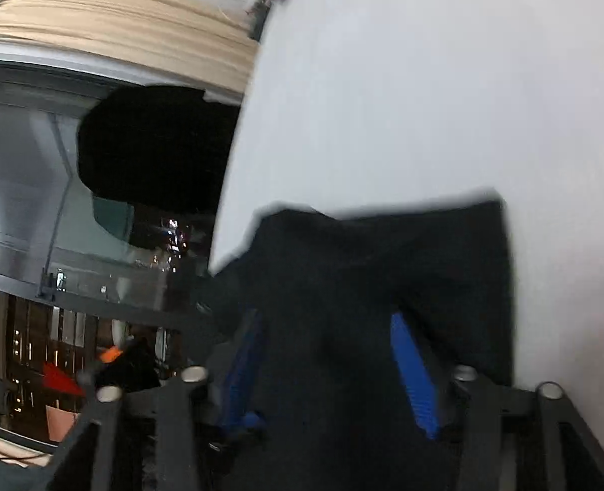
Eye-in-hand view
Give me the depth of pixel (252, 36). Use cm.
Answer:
Roughly 164.4 cm.
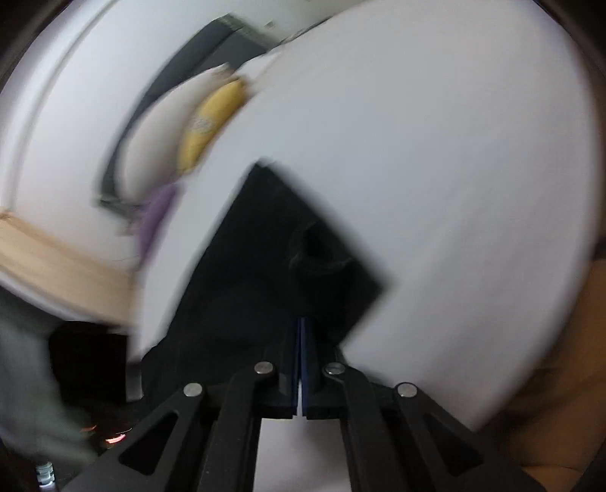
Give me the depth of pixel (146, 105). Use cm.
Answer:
Roughly 139.2 cm.
